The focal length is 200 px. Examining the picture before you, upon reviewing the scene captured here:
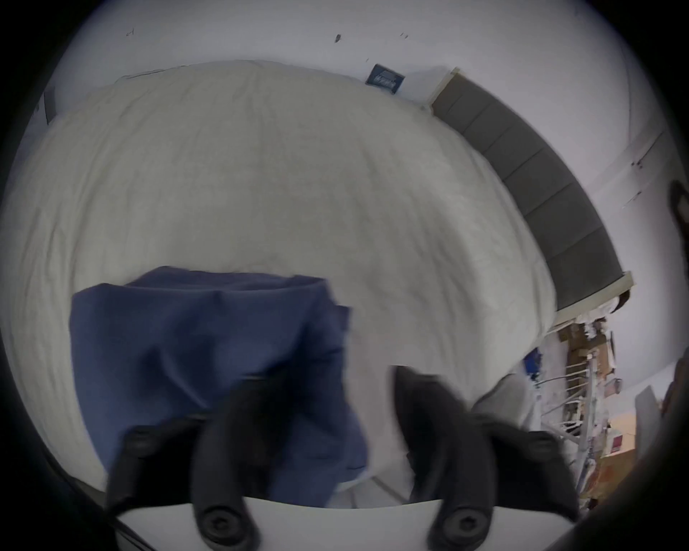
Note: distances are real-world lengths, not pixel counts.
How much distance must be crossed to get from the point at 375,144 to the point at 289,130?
0.517 ft

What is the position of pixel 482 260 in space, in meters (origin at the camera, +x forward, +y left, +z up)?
(0.322, -0.254, 0.030)

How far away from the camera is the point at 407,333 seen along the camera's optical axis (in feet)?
0.65

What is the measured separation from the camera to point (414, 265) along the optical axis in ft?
0.78

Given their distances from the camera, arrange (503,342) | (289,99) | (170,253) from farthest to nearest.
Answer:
(289,99), (503,342), (170,253)

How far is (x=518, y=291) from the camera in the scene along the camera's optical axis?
356mm

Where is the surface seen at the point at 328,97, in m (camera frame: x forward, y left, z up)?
(0.365, 0.039, 0.431)

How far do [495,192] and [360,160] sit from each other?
1.686 feet

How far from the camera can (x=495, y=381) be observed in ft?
0.77

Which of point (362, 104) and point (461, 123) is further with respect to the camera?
point (461, 123)

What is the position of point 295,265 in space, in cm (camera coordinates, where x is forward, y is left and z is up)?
(17.5, 4.3, 0.9)

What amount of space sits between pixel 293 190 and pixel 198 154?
0.13 m

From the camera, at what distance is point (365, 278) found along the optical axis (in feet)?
0.66

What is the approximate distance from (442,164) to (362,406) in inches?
20.32

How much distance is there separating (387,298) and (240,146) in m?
0.25

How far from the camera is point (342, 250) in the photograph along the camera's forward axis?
202 mm

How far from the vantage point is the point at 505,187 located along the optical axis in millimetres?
535

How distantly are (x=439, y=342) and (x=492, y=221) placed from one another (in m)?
0.40

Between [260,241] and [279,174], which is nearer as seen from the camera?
[260,241]

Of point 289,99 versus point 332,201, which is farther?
point 289,99

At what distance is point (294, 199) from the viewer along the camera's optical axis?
201mm

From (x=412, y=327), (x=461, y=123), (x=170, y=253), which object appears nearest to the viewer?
(x=170, y=253)

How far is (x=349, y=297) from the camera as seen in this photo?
18.6cm
